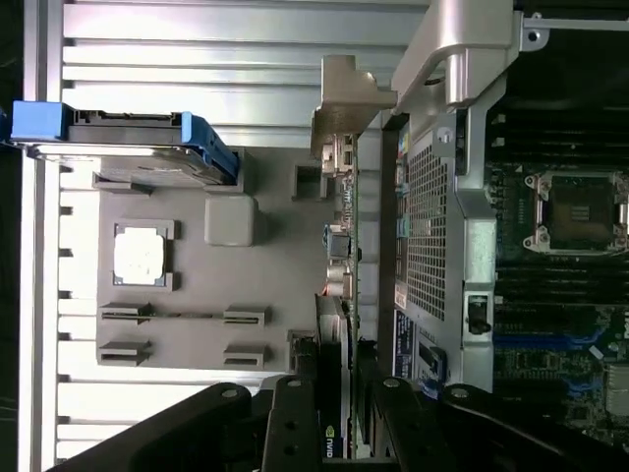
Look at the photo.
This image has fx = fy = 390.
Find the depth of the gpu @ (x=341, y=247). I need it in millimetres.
152 millimetres
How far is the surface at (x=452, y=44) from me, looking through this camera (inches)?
7.8 inches
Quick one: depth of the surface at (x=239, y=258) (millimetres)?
358 millimetres
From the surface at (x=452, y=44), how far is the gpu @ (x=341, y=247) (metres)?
0.129 metres
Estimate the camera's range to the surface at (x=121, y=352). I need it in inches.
13.2 inches
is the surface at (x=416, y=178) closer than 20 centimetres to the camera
No
